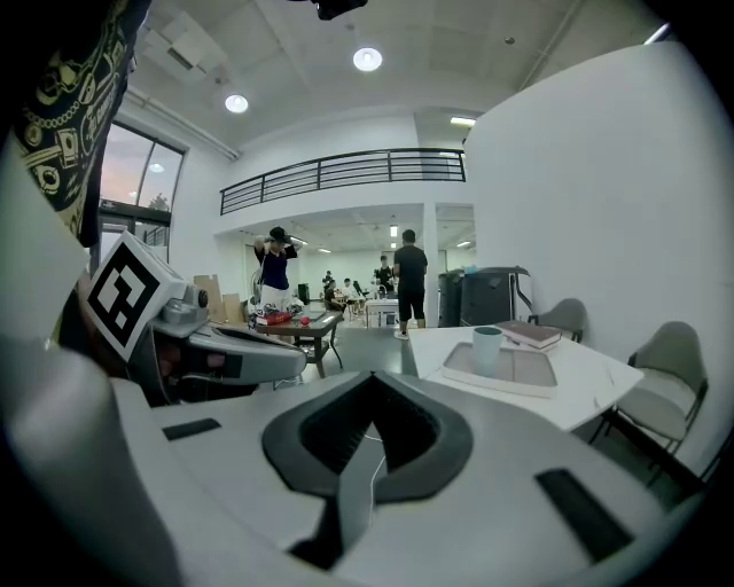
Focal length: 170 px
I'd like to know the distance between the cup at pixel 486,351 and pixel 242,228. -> 502cm
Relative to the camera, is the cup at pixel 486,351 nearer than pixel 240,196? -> yes
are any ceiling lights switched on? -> Yes, several are on.
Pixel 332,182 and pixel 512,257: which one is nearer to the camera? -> pixel 512,257
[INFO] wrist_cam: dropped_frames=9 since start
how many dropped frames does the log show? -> The log shows 9 dropped frames.
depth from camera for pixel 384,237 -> 566cm
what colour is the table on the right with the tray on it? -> The table is white.
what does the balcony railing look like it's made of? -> Painted metal
